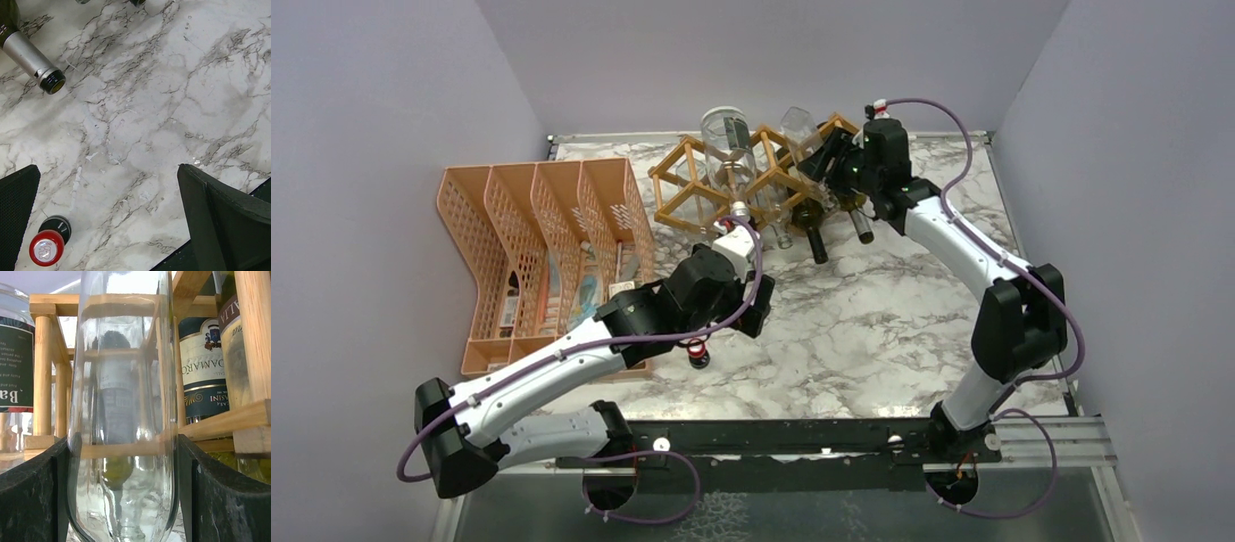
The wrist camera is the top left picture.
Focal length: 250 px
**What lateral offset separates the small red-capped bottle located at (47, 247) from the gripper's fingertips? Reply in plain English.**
The horizontal offset in the image from the tool tip to the small red-capped bottle located at (47, 247) is 6.8 centimeters to the left.

